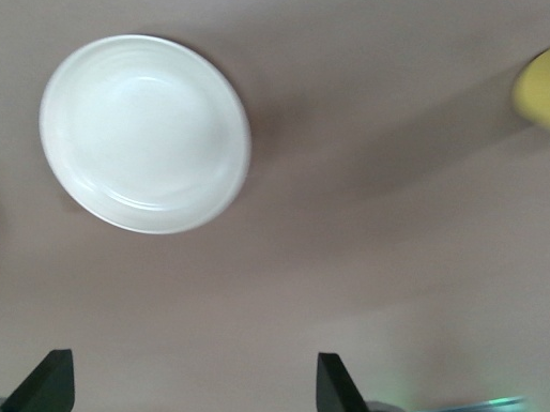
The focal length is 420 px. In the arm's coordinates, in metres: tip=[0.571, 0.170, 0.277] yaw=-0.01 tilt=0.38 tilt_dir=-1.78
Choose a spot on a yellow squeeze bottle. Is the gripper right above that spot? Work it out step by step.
Yellow squeeze bottle: at (543, 87)
Spot straight below the gripper: (233, 142)
Gap right in the picture ≈ 0.256 m
Gap up in the picture ≈ 0.060 m
Picture right, in the arm's axes = (cos(yaw), sin(yaw)) = (cos(-0.01), sin(-0.01)) = (1.000, -0.010)
Picture up, in the arm's axes = (-sin(yaw), cos(yaw)) = (0.010, 1.000)
Move = gap right × picture right + gap up × picture up = 0.256 × (1.000, -0.010) + 0.060 × (0.010, 1.000) = (0.257, 0.057) m
Target = tip + move = (0.571, 0.170) + (0.257, 0.057) = (0.828, 0.227) m
Length of the move = √(0.257² + 0.057²) = 0.263 m
Lined up (within 0.02 m)? 0.263 ≥ 0.02, so no
